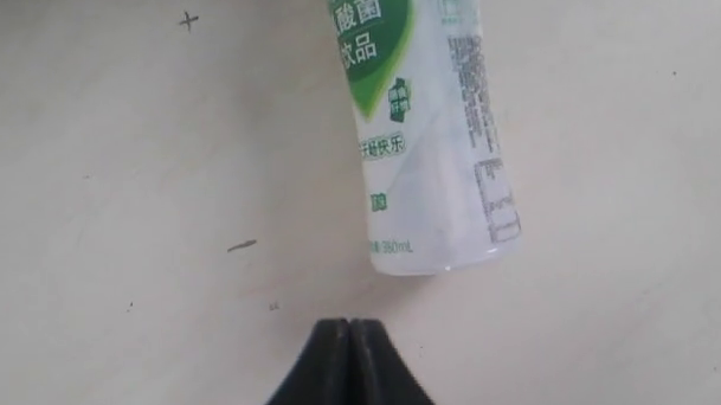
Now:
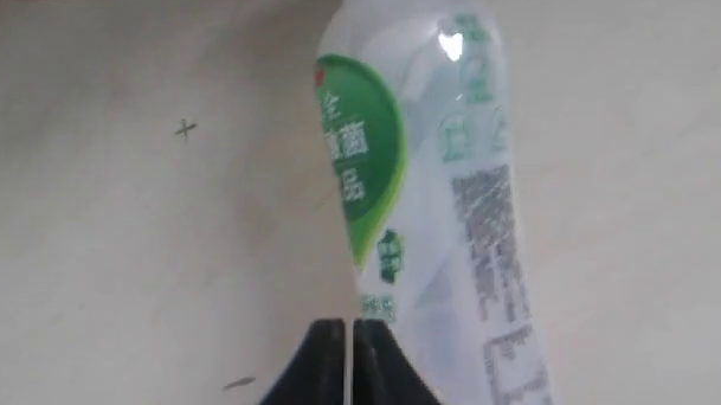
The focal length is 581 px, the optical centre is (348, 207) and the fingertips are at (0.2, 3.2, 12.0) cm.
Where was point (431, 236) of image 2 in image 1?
[433, 82]
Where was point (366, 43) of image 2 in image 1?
out of view
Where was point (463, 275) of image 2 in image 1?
[457, 113]
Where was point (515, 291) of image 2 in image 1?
[491, 131]
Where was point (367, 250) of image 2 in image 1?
[377, 99]
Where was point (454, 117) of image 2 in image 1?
out of view
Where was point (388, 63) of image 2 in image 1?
out of view
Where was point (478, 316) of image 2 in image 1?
[469, 144]
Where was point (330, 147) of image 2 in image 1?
[341, 21]
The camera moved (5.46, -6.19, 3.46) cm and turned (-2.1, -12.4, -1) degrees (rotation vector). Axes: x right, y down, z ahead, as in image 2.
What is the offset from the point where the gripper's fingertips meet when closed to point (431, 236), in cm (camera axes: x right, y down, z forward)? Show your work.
Same point in image 1: (433, 82)
Lens distortion: small
Corrected for the turn = (433, 82) rotated by (2.1, 12.4, 1) degrees = (572, 54)
Shift in y = 54 - 236 = -182 px
Pixels from centre = 54 - 207 = -153 px
Depth = (focal length · move down - pixels from centre · move ahead) / shift = (581 · (-6.19) - (-153) · 3.46) / (-182) = (-3596.39 - (-529.38)) / (-182) = -3067.01 / (-182) = 16.9 cm
Right of the camera = (x - centre x) · depth / focal length = (431 - 348) · 16.9 / 581 = 2.4 cm
Down from the camera = (y - centre y) · depth / focal length = (236 - 207) · 16.9 / 581 = 0.8 cm
Offset = (right, down, depth) - fingertips = (2.4, 0.8, 16.9) - (0.2, 3.2, 12.0) = (2.2, -2.4, 4.9) cm
Between the fingers? no
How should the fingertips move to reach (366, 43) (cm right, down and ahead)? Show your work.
Same point in image 1: out of view, so can't triangulate
Depth ≈ 17.2 cm
Right of the camera = (x - centre x) · depth / focal length = (366 - 348) · 17.2 / 581 = 0.5 cm
Down from the camera = (y - centre y) · depth / focal length = (43 - 207) · 17.2 / 581 = -4.9 cm
Offset = (right, down, depth) - fingertips = (0.5, -4.9, 17.2) - (0.2, 3.2, 12.0) = (0.3, -8.1, 5.2) cm
Between the fingers? no
